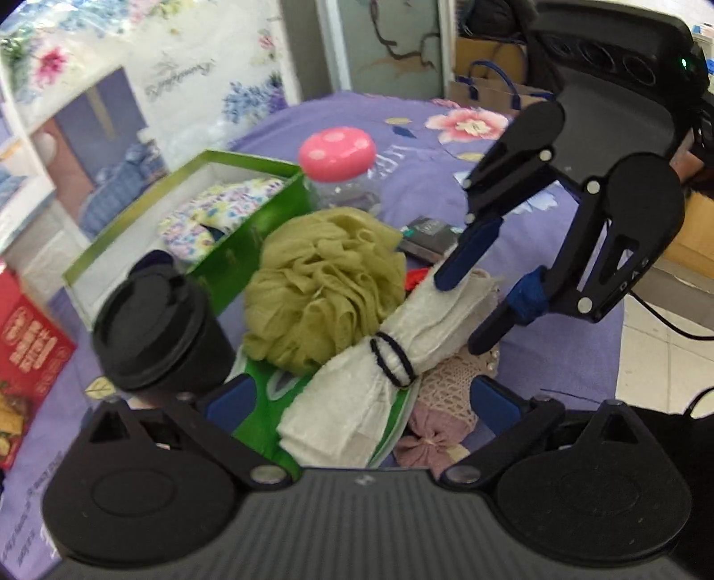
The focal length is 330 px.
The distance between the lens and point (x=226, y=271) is 11.7 inches.
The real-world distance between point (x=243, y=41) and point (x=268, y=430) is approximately 24.6 inches.
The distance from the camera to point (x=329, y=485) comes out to 2.2 inches.
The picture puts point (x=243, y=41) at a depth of 17.4 inches.
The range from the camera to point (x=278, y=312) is 7.9 inches.
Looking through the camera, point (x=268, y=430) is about 7.8 inches away.
